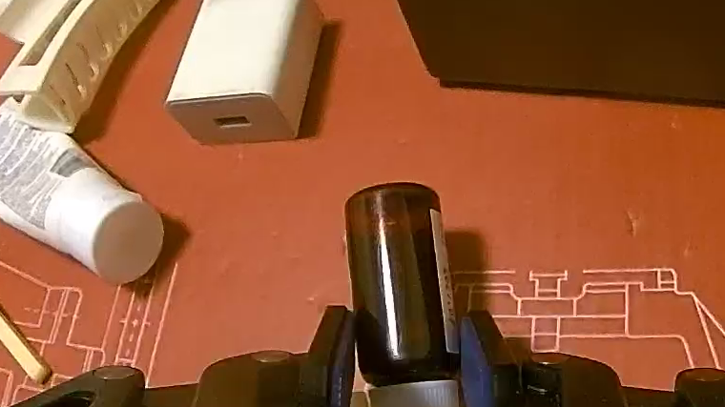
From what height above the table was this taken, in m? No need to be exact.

0.18 meters.

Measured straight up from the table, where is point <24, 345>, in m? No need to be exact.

0.00 meters.

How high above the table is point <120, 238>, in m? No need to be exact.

0.02 meters.

